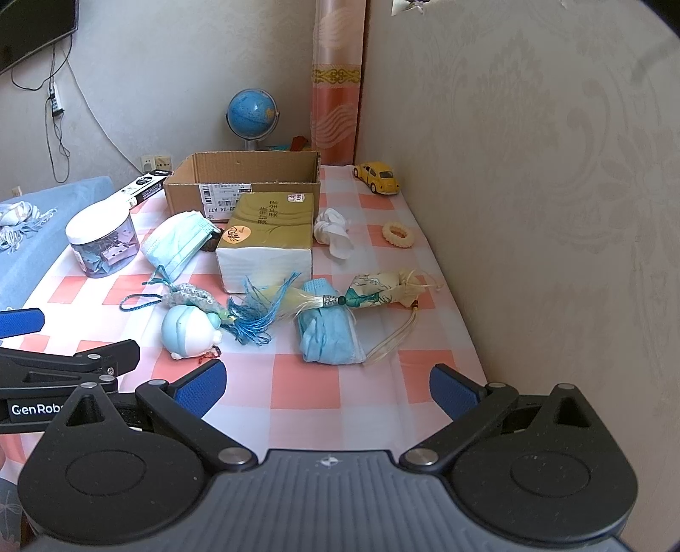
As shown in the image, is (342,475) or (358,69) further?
(358,69)

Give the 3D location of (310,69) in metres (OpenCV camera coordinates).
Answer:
(-0.092, -0.941, 1.103)

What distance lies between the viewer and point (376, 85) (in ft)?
2.266

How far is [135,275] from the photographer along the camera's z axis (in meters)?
0.349

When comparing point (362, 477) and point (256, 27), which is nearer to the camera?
point (362, 477)

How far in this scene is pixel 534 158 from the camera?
0.680 feet

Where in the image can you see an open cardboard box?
[242,181]

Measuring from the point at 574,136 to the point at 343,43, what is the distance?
2.864 ft

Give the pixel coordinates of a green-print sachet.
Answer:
(376,292)

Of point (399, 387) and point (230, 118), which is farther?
point (230, 118)

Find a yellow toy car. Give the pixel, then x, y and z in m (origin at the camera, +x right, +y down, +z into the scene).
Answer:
[378, 177], at (0.081, -0.199, 0.529)

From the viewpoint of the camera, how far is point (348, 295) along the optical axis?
0.284 meters

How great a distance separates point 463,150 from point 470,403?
32.7cm

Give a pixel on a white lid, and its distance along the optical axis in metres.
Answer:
[99, 220], 0.324 metres

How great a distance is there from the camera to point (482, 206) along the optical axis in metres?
0.298

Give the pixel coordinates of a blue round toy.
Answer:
(189, 331)

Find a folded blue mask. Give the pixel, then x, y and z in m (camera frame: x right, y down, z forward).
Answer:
(327, 335), at (-0.004, 0.036, 0.259)

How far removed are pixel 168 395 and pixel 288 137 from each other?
1.430m

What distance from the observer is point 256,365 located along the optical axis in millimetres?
265

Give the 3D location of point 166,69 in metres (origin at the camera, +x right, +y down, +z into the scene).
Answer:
(-0.726, -0.974, 0.995)

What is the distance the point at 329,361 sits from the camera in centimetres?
26.0

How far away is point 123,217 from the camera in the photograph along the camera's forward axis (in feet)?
1.122

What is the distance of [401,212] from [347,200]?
0.092 m
